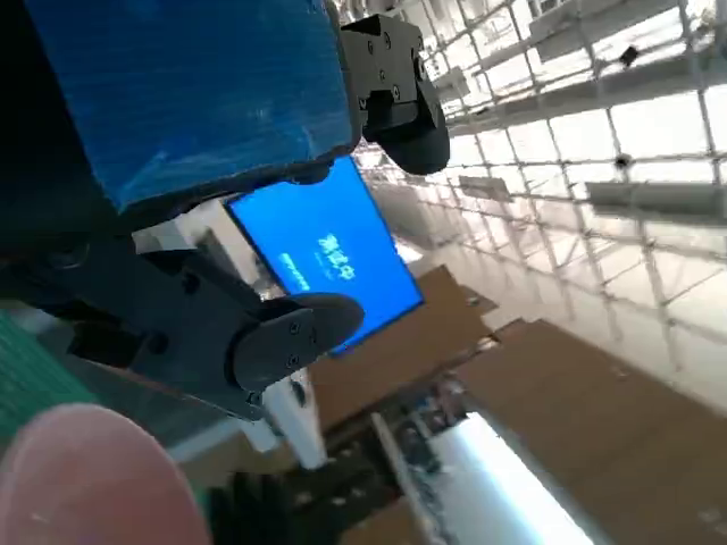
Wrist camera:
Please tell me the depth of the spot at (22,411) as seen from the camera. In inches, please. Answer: 14.3 in.
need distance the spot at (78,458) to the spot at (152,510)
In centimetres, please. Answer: 7.5 cm.
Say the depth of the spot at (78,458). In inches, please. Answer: 11.9 in.
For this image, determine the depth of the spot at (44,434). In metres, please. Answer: 0.245 m.
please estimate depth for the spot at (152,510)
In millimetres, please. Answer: 340 mm.
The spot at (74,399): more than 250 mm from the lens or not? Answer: Yes.
